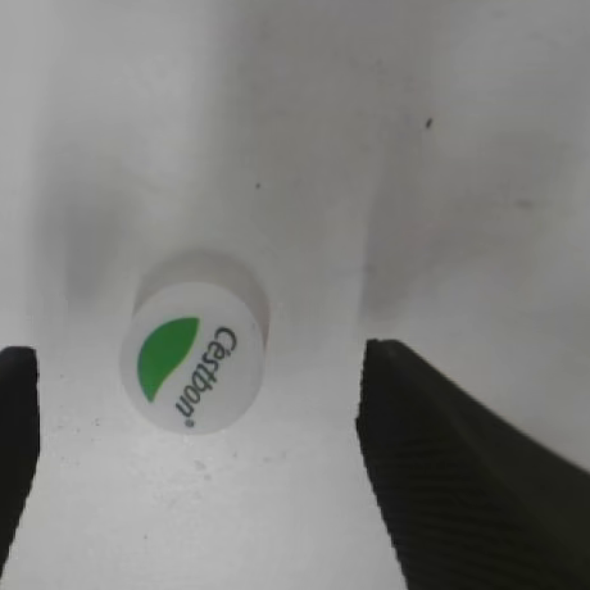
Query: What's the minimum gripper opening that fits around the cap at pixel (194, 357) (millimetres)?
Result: It's about 30 millimeters across.
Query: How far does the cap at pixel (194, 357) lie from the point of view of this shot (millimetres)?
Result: Approximately 132 millimeters.
